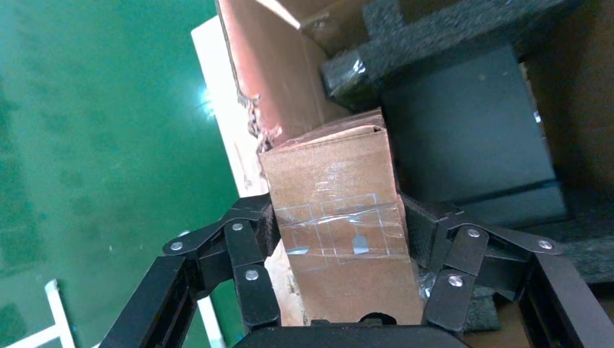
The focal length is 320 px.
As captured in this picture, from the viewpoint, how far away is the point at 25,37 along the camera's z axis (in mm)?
570

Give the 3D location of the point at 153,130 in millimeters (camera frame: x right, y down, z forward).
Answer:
(-248, -77, 503)

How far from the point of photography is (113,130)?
0.53m

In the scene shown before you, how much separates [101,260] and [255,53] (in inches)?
20.55

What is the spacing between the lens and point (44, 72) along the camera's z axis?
56.6 cm

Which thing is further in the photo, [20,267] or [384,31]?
[20,267]

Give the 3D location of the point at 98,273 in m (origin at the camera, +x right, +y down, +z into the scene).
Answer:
(-0.387, 0.177, 0.577)

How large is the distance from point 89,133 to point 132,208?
6.06 inches

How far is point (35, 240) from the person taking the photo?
24.18 inches

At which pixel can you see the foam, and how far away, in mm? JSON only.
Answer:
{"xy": [442, 36], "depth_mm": 324}

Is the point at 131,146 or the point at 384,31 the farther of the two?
the point at 131,146

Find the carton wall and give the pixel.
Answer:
(271,72)

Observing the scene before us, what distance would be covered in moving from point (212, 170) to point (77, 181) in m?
0.29

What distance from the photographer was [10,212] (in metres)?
0.62

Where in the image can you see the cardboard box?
[329, 188]

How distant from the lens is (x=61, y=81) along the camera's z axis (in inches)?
21.83

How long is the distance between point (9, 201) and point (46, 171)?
0.12m

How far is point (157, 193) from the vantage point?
51.3 centimetres

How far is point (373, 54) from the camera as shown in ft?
1.15
